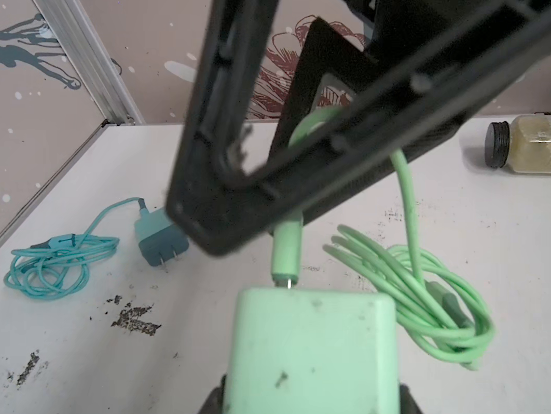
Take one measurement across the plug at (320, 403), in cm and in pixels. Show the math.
Real size ~ 4.0 cm
Opposite edges: (222, 401), (399, 406)
Apparent size = sqrt((399 - 222)**2 + (406 - 401)**2) = 177 px
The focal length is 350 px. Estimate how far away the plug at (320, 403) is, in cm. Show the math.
Distance = focal length * real size / apparent size = 350 * 4.0 / 177 = 7.9 cm
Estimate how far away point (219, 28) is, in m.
0.06
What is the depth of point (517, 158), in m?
0.34
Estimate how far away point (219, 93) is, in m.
0.07
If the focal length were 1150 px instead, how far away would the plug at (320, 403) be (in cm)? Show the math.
Distance = focal length * real size / apparent size = 1150 * 4.0 / 177 = 26.0 cm
